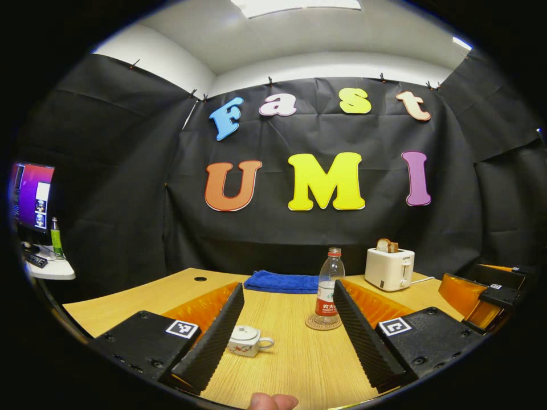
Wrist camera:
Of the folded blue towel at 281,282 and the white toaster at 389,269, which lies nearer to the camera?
the white toaster
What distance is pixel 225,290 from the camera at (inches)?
4.9 in
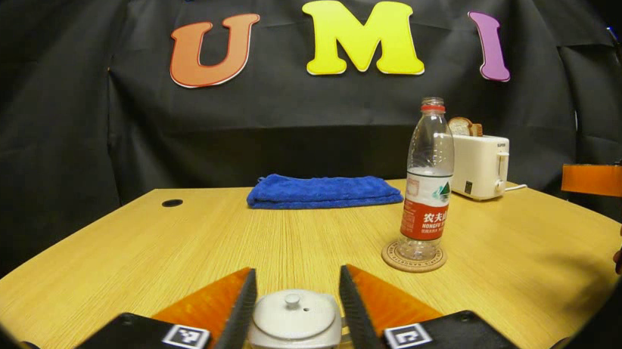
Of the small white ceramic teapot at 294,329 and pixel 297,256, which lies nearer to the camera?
the small white ceramic teapot at 294,329
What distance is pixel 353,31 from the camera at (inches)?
21.6 in
